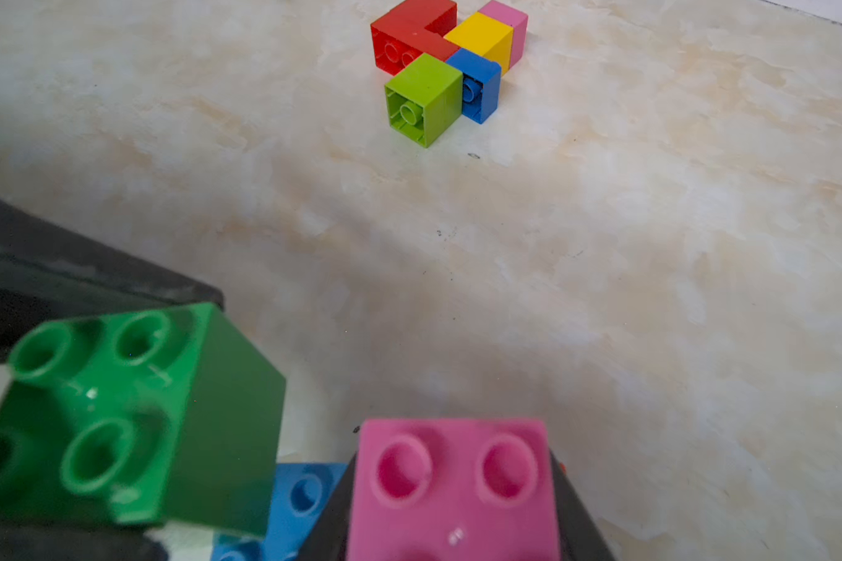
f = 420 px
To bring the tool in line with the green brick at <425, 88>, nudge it left.
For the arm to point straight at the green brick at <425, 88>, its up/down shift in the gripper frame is 0.049 meters up.
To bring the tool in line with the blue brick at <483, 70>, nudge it right.
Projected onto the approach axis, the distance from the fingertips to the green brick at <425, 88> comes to 0.196 meters.
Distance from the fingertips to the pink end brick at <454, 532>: 0.034 meters.
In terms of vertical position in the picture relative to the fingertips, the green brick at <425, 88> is further up.
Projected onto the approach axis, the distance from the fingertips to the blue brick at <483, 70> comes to 0.212 meters.
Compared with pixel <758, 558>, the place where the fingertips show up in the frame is higher.
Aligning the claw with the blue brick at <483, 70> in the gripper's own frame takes 0.016 meters right and 0.057 meters up.
